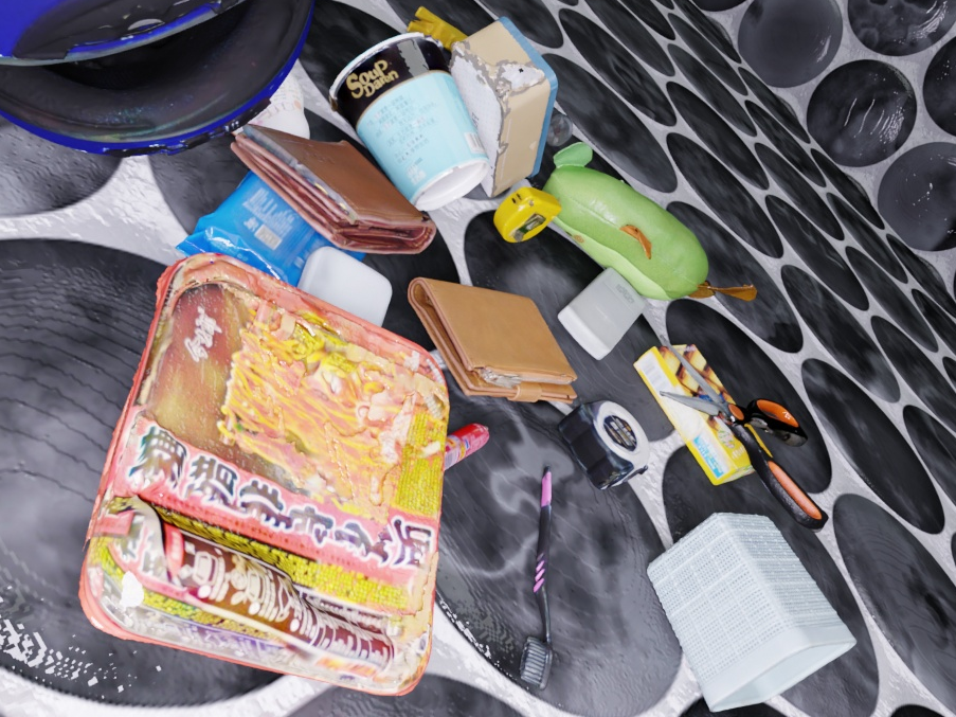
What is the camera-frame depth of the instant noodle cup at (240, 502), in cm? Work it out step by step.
Edge pixels: (320, 298), (239, 664)
Real size across the view ≈ 17.7 cm
Apparent size = √((320 − 239)² + (664 − 298)²) = 375 px
Focal length ≈ 970 px
Distance from the camera = focal length × real size / apparent size = 970 × 17.7 / 375 = 45.8 cm
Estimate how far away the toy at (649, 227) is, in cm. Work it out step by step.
Edge pixels: (564, 148), (750, 300)
Real size across the view ≈ 25.1 cm
Apparent size = √((750 − 564)² + (300 − 148)²) = 240 px
Distance from the camera = focal length × real size / apparent size = 970 × 25.1 / 240 = 101.4 cm
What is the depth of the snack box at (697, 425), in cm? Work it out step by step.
Edge pixels: (654, 346), (742, 477)
Real size across the view ≈ 15.1 cm
Apparent size = √((742 − 654)² + (477 − 346)²) = 158 px
Distance from the camera = focal length × real size / apparent size = 970 × 15.1 / 158 = 92.7 cm
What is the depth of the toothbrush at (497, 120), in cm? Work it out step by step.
Edge pixels: (457, 54), (500, 194)
Real size across the view ≈ 15.9 cm
Apparent size = √((500 − 457)² + (194 − 54)²) = 146 px
Distance from the camera = focal length × real size / apparent size = 970 × 15.9 / 146 = 105.6 cm
